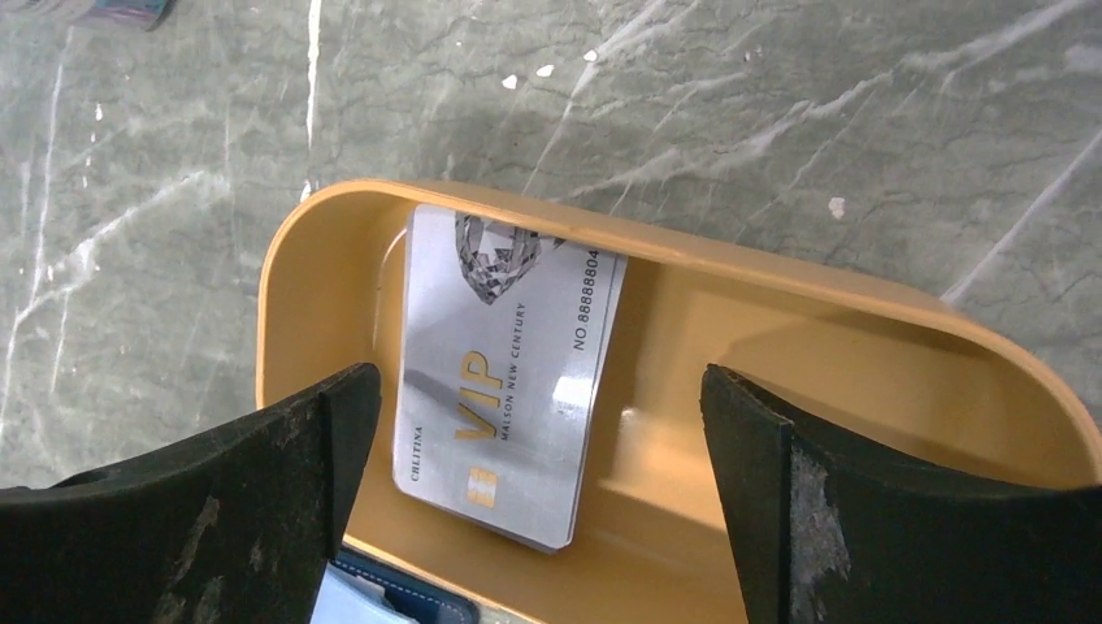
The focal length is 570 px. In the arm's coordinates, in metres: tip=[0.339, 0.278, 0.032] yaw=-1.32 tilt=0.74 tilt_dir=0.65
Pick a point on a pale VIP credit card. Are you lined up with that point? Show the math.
Pale VIP credit card: pixel (511, 289)
Spot straight below the gripper: (539, 380)
Offset right in the image: about -0.005 m
Offset up in the image: about 0.026 m
Image right, in the arm's axes = (cos(yaw), sin(yaw)) = (cos(-1.32), sin(-1.32)) = (0.248, -0.969)
Image up, in the arm's axes = (-sin(yaw), cos(yaw)) = (0.969, 0.248)
Move = offset right * image right + offset up * image up = -0.005 * (0.248, -0.969) + 0.026 * (0.969, 0.248) = (0.024, 0.011) m
New position = tip + move = (0.339, 0.278) + (0.024, 0.011) = (0.363, 0.289) m
Length of the move = sqrt(0.024^2 + 0.011^2) = 0.026 m
Lined up (within 0.02 m)? 0.026 >= 0.02, so no
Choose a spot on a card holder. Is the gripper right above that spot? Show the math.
Card holder: pixel (407, 590)
Spot straight below the gripper: (539, 380)
Offset right in the image: about -0.062 m
Offset up in the image: about -0.094 m
Image right, in the arm's axes = (cos(yaw), sin(yaw)) = (cos(-1.32), sin(-1.32)) = (0.248, -0.969)
Image up, in the arm's axes = (-sin(yaw), cos(yaw)) = (0.969, 0.248)
Move = offset right * image right + offset up * image up = -0.062 * (0.248, -0.969) + (-0.094) * (0.969, 0.248) = (-0.106, 0.037) m
New position = tip + move = (0.339, 0.278) + (-0.106, 0.037) = (0.233, 0.315) m
Length of the move = sqrt((-0.106)^2 + 0.037^2) = 0.112 m
Lined up (within 0.02 m)? 0.112 >= 0.02, so no
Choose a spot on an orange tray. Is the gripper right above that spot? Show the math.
Orange tray: pixel (851, 343)
Spot straight below the gripper: (539, 380)
Offset right in the image: about 0.076 m
Offset up in the image: about 0.011 m
Image right, in the arm's axes = (cos(yaw), sin(yaw)) = (cos(-1.32), sin(-1.32)) = (0.248, -0.969)
Image up, in the arm's axes = (-sin(yaw), cos(yaw)) = (0.969, 0.248)
Move = offset right * image right + offset up * image up = 0.076 * (0.248, -0.969) + 0.011 * (0.969, 0.248) = (0.030, -0.071) m
New position = tip + move = (0.339, 0.278) + (0.030, -0.071) = (0.369, 0.207) m
Length of the move = sqrt(0.030^2 + (-0.071)^2) = 0.077 m
Lined up (within 0.02 m)? 0.077 >= 0.02, so no
